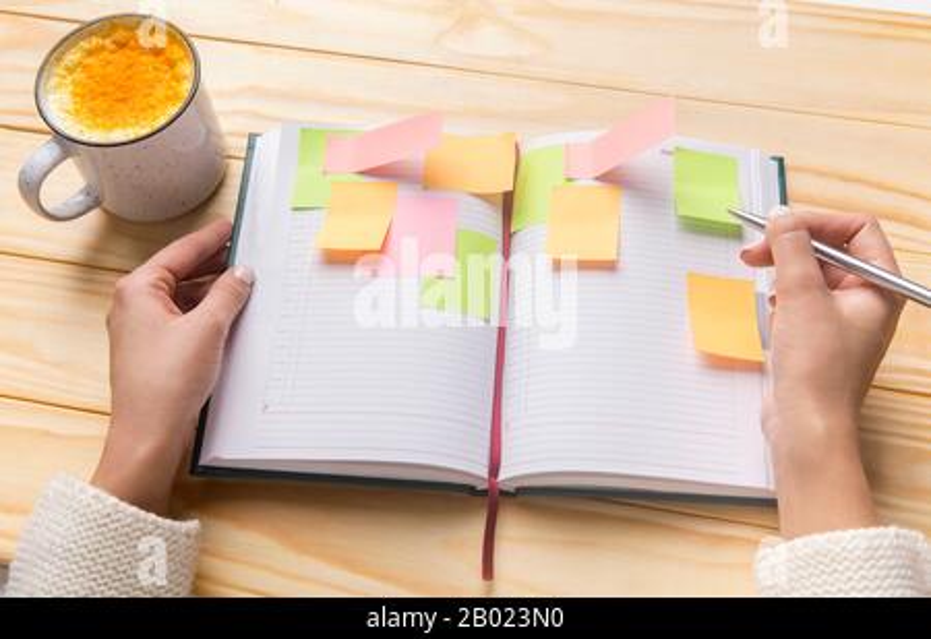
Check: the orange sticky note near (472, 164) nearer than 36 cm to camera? No.
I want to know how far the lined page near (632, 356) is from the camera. Close to 73.7 cm.
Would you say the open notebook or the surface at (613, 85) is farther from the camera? The surface at (613, 85), it's more distant.
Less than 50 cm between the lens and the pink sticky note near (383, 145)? No.
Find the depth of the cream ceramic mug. 75.0 cm.
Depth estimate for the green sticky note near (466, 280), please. Close to 75.8 cm.
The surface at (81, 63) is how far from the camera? Its depth is about 75.9 cm.
